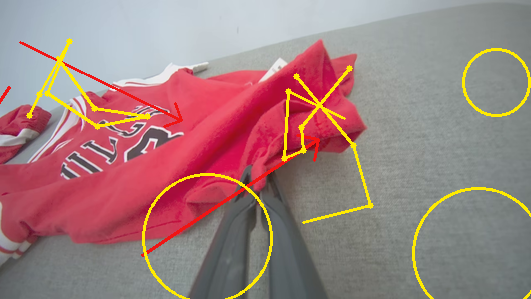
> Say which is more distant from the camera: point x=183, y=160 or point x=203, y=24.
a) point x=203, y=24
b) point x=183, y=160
a
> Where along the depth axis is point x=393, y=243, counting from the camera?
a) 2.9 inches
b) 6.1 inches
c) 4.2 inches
c
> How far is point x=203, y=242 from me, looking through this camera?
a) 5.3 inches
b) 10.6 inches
a
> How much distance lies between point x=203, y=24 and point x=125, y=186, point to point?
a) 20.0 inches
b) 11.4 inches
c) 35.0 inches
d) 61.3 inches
a
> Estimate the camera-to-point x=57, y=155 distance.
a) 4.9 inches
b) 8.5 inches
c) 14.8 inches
b
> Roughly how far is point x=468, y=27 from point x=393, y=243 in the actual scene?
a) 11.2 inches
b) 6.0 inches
a
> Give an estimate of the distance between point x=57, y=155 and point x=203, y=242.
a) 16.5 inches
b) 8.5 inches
b
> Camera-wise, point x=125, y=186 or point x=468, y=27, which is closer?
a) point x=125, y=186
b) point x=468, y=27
a
